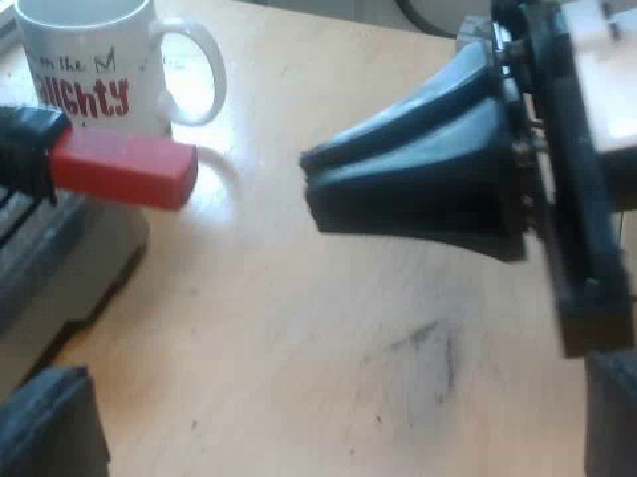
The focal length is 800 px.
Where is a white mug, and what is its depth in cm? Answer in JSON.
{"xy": [90, 29], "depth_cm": 45.2}
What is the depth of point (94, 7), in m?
0.516
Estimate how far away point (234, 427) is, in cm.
36.9
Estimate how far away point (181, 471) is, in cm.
35.2
